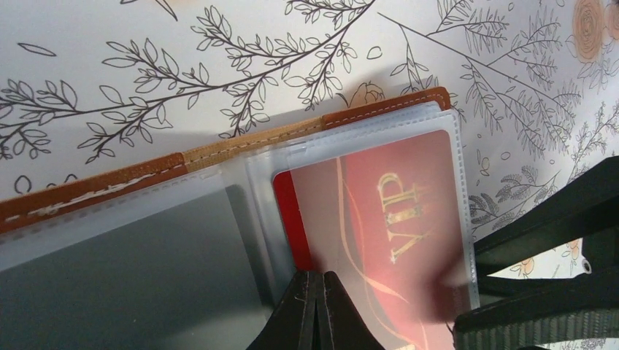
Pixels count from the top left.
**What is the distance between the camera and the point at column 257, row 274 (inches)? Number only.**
3.7

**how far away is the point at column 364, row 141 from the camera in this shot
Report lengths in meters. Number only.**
0.090

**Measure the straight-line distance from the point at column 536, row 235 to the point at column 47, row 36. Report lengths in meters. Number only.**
0.148

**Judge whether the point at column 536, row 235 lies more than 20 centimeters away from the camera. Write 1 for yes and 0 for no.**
0

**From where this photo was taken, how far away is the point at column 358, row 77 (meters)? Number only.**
0.105

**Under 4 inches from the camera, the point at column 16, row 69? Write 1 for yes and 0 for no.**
1

